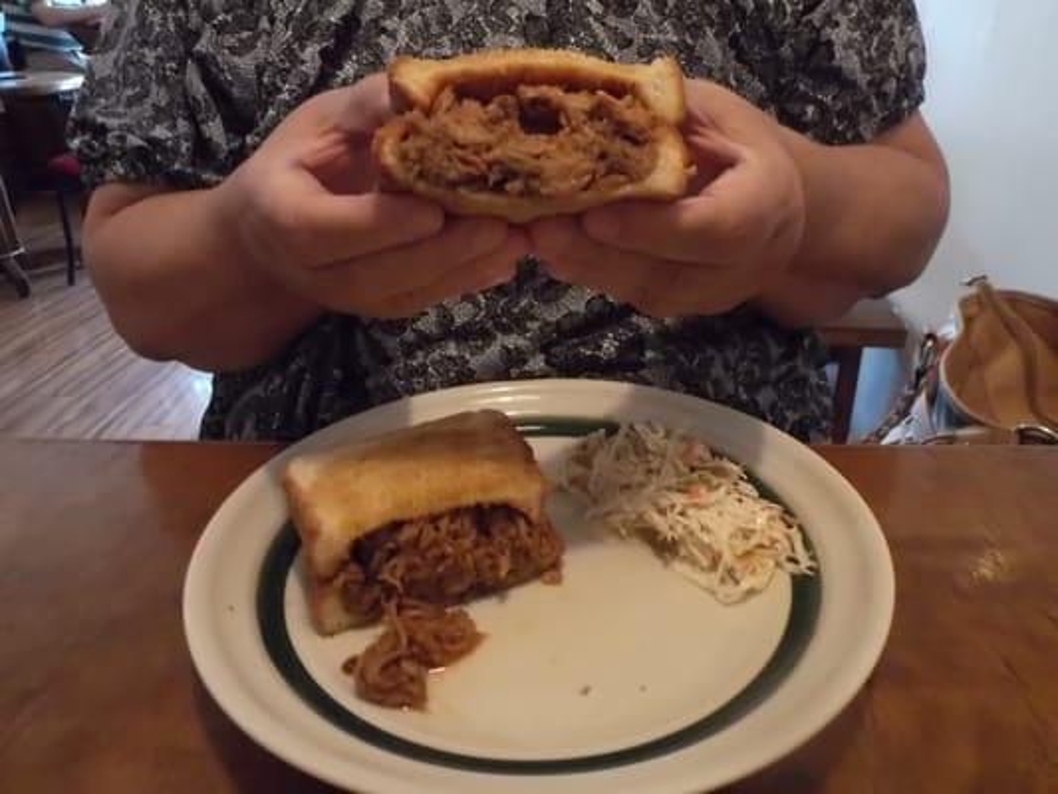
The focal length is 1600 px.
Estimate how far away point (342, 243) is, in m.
0.634
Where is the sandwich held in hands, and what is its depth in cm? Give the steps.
Pixel: (532, 133)
Edges: (378, 133), (679, 133)
Size in pixels = 679 − 378 = 301 px
Actual size ≈ 12.0 cm
Depth = focal length × actual size ÷ size in pixels = 1600 × 12.0 ÷ 301 = 63.8 cm
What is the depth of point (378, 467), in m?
0.688
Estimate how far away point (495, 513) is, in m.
0.690
